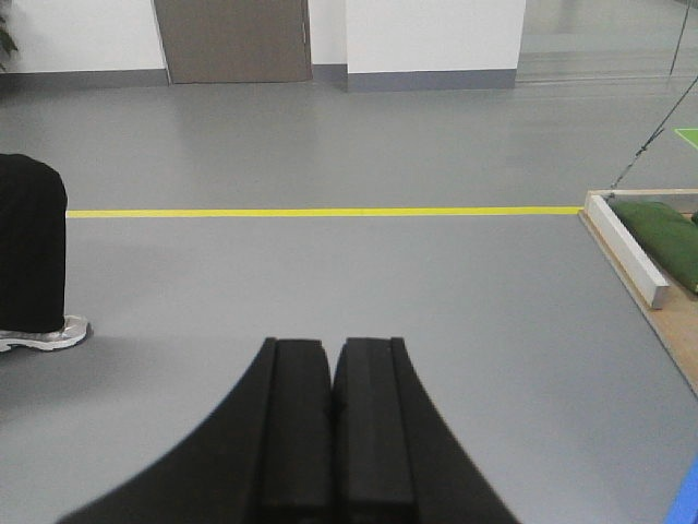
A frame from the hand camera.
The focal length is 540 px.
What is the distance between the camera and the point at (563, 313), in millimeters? 1428 mm
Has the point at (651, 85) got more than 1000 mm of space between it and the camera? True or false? true
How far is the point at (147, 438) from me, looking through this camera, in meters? 1.160 m
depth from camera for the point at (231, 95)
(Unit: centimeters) 319.6 cm
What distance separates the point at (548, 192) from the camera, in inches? 78.5 in
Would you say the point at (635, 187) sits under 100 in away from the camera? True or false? true
